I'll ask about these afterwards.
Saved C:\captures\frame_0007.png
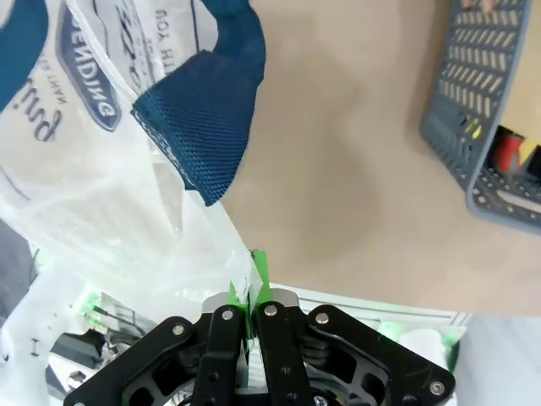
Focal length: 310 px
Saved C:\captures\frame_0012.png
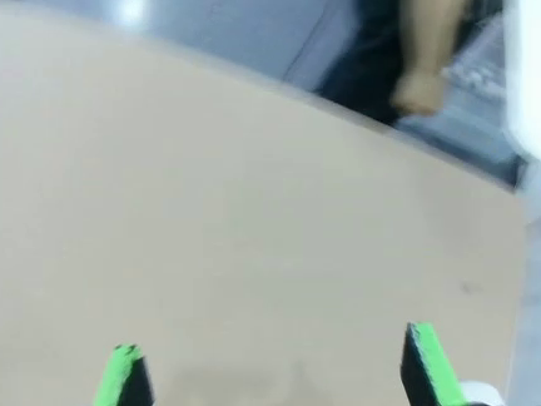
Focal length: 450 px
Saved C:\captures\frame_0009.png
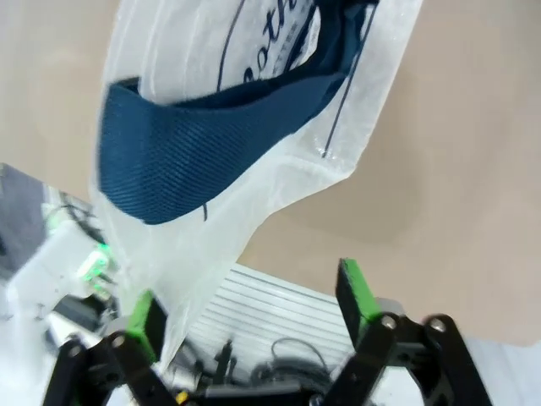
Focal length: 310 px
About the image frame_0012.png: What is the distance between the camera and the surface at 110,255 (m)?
About 0.41 m.
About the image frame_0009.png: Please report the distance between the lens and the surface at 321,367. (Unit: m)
Somewhere near 0.75 m.
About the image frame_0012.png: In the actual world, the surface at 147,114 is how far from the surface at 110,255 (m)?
roughly 0.16 m
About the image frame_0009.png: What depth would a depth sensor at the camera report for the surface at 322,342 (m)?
Depth: 0.70 m.
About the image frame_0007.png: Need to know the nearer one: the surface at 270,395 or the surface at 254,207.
The surface at 270,395.
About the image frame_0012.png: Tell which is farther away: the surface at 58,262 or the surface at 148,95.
The surface at 148,95 lies farther out.
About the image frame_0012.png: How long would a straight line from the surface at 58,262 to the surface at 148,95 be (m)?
Roughly 0.20 m.
